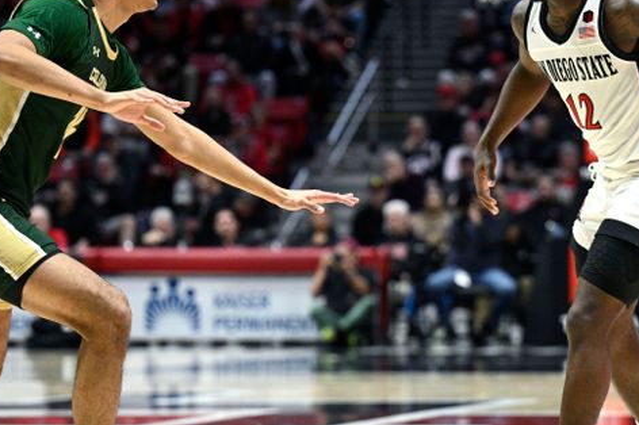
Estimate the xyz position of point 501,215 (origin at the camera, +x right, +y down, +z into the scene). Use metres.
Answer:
(1.95, 0.04, 17.86)

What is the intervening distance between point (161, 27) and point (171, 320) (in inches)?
240

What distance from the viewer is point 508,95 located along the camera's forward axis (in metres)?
6.59

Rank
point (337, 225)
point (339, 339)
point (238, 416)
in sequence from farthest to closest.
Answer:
1. point (337, 225)
2. point (339, 339)
3. point (238, 416)

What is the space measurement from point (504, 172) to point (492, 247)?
1843 millimetres

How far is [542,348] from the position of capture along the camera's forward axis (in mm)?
16799

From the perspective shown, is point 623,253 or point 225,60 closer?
point 623,253

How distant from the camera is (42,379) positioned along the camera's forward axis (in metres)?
13.5

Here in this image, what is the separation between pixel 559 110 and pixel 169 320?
523cm

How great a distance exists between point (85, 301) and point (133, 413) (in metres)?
5.35

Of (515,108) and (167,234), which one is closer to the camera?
(515,108)

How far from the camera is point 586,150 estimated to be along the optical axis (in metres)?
15.6

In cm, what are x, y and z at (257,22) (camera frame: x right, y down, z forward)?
(-83, -257, 2261)

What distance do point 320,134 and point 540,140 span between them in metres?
3.62

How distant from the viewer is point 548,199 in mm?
17607

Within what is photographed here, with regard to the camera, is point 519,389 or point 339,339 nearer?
point 519,389

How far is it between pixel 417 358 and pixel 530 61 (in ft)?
31.6

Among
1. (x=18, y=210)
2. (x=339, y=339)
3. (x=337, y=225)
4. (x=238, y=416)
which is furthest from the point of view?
(x=337, y=225)

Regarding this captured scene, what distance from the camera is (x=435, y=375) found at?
1361 cm

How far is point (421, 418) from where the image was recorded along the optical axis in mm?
10032

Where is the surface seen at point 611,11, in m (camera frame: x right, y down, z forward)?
(1.05, -0.72, 5.99)

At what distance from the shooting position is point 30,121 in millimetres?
5598

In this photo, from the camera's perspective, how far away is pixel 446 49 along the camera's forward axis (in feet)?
75.2
